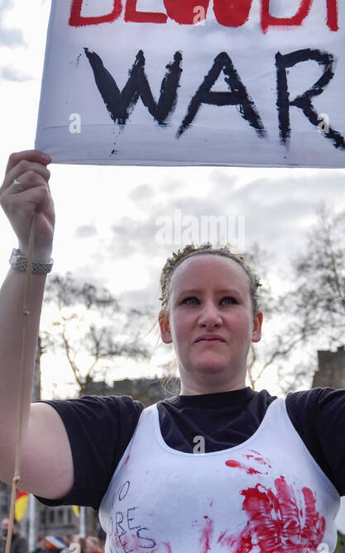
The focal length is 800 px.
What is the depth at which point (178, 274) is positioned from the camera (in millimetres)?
2177

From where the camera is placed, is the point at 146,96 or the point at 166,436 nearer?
the point at 166,436

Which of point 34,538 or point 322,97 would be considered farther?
point 34,538

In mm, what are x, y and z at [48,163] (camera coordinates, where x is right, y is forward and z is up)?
(-334, 2157, 306)

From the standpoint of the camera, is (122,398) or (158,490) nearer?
(158,490)

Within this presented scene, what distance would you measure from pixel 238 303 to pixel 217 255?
15 cm

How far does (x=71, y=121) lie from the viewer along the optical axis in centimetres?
235

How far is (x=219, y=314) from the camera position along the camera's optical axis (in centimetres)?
206

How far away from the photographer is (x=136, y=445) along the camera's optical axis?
1.98 metres

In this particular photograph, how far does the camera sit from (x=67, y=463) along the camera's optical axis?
1938 millimetres

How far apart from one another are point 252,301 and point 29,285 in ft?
2.14

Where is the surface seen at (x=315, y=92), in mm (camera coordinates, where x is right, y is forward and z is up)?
(438, 2419, 565)

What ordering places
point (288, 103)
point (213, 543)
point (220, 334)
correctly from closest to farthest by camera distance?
point (213, 543) → point (220, 334) → point (288, 103)

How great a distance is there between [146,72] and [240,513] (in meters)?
1.41

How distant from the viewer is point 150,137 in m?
2.40

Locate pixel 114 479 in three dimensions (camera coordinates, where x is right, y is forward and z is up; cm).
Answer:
(-14, 197, -50)

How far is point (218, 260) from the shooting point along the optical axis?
7.04ft

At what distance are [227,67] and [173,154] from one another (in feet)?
1.23

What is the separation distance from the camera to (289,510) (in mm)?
1739

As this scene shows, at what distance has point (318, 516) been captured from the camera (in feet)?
5.86

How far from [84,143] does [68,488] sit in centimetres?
98

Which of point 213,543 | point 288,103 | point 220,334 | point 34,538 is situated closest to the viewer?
point 213,543

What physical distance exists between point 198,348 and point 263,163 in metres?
0.66
